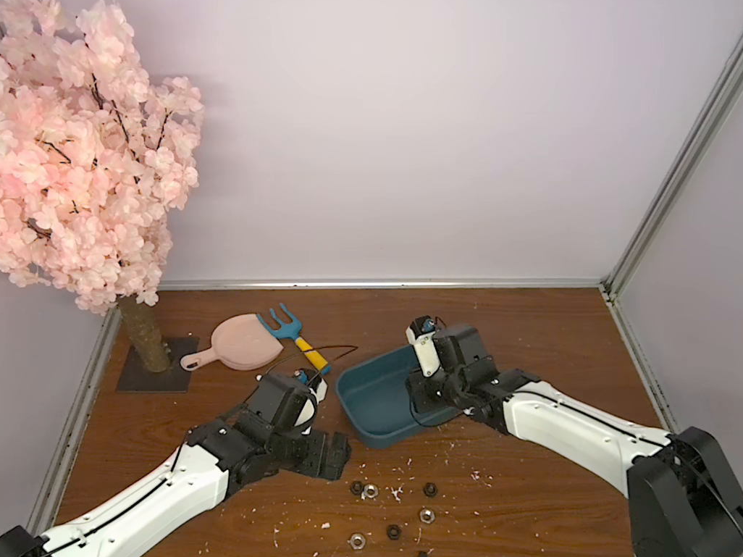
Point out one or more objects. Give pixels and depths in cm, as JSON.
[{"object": "dark square tree base", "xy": [176, 377], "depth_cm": 107.3}, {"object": "pink plastic dustpan", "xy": [240, 342], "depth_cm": 113.5}]
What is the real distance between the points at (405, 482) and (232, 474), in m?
0.442
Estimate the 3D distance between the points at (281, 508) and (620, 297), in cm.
93.8
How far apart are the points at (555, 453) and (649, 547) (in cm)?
13.6
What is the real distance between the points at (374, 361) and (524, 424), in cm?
42.8
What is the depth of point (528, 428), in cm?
61.9
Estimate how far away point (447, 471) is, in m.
0.945
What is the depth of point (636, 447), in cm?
50.7
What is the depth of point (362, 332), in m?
1.147
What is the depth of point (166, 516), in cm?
50.7
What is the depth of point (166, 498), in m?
0.513
